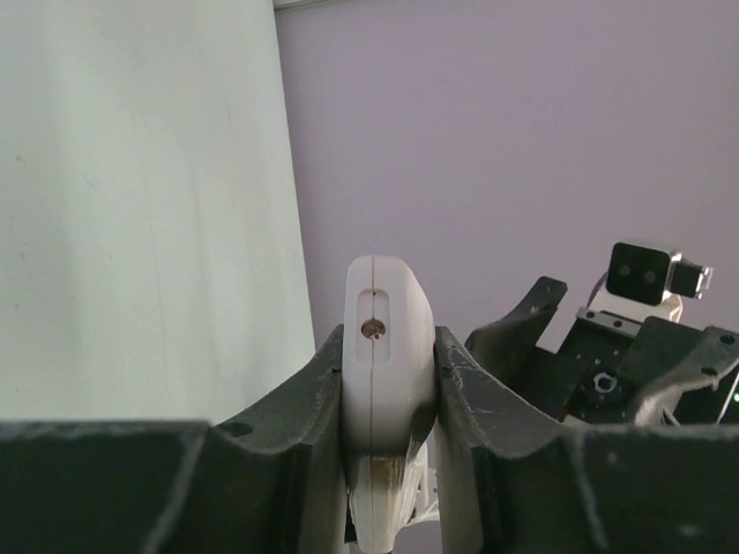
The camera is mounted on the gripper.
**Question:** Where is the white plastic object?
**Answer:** Between the gripper's fingers

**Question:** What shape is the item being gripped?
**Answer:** It is long and narrow with a rounded end.

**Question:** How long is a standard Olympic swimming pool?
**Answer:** 50 metres

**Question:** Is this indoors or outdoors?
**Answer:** Indoors

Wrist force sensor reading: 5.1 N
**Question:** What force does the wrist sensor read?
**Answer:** The wrist sensor reads 5.1 N.

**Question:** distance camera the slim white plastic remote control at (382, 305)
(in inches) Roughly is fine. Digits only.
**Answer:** 4

